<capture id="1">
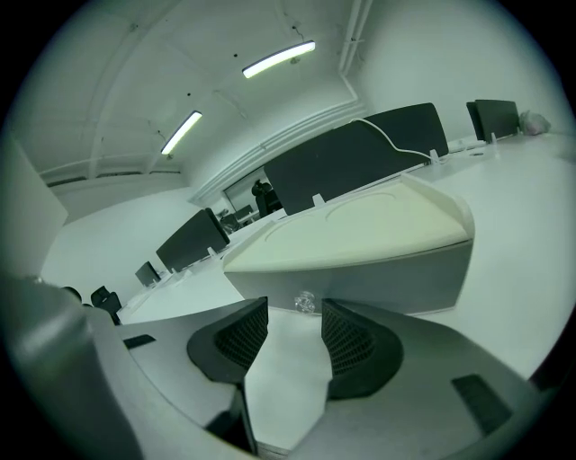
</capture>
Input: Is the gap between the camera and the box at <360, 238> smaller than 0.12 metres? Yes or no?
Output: yes
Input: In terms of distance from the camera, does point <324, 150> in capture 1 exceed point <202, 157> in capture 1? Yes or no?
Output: no
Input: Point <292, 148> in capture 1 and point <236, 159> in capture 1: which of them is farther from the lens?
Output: point <236, 159> in capture 1
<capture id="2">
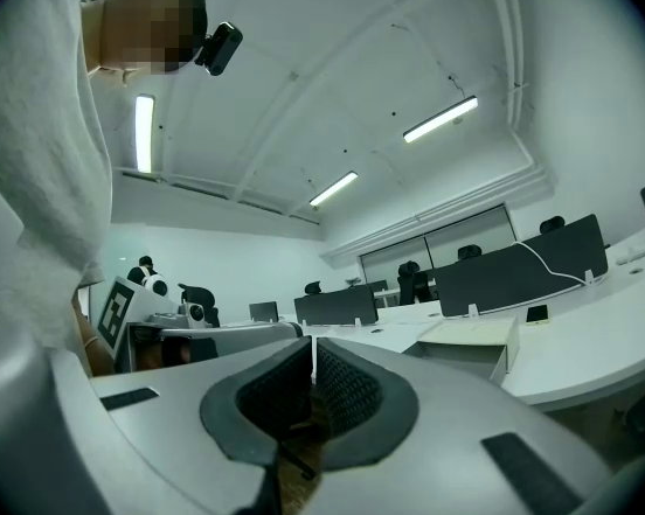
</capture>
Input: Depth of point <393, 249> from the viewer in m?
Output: 4.24 metres
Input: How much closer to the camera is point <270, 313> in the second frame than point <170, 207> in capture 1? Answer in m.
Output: 0.98 metres
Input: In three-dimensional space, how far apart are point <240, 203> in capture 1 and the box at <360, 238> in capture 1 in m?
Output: 4.43 metres
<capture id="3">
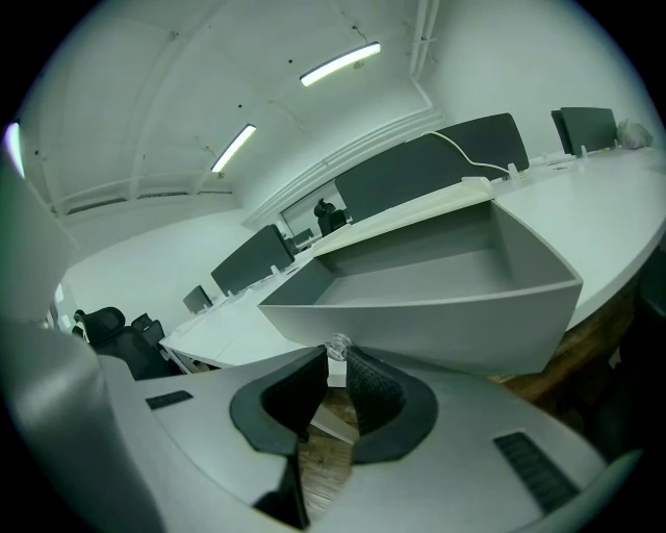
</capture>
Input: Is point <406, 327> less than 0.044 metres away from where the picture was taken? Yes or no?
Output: no
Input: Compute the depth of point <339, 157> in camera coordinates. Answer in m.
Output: 2.79 metres
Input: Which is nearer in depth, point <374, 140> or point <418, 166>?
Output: point <418, 166>
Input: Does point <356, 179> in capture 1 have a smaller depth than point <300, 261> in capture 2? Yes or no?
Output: yes
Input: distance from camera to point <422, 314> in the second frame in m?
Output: 0.99 metres
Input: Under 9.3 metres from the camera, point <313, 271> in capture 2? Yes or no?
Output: yes
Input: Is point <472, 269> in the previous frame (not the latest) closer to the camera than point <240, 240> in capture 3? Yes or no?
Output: yes
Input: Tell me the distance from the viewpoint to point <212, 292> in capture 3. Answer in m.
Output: 2.71 metres
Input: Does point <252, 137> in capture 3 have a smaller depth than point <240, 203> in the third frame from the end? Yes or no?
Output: yes
